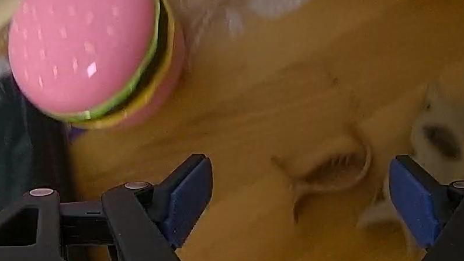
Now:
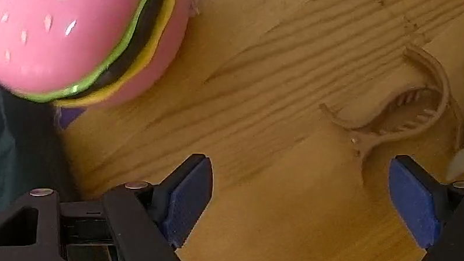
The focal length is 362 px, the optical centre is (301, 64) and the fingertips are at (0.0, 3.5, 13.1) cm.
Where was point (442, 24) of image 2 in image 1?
[379, 106]
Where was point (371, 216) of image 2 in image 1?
[299, 248]
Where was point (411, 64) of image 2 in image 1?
[348, 134]
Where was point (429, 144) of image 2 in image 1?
[349, 198]
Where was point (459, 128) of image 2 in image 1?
[376, 189]
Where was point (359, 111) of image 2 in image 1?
[301, 164]
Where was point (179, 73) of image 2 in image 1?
[169, 114]
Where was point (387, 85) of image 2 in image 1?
[326, 147]
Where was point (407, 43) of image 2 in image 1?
[348, 117]
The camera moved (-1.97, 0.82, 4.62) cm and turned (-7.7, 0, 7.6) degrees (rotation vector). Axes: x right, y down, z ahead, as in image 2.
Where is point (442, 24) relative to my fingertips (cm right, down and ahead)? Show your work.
Match in image 1: (379, 106)
Lens distortion: too large to triangulate
Depth by eye: about 15.6 cm
Right of the camera: about 6.4 cm
Down from the camera: about -1.8 cm
From the fingertips = (right, down, depth) - fingertips = (6.4, -1.8, 15.6) - (0.0, 3.5, 13.1) = (6.4, -5.3, 2.5) cm
Between the fingers? no
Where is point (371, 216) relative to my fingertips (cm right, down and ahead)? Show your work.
Match in image 1: (299, 248)
Lens distortion: too large to triangulate
Depth by eye: about 14.5 cm
Right of the camera: about 3.0 cm
Down from the camera: about 6.6 cm
From the fingertips = (right, down, depth) - fingertips = (3.0, 6.6, 14.5) - (0.0, 3.5, 13.1) = (3.0, 3.1, 1.4) cm
Between the fingers? no
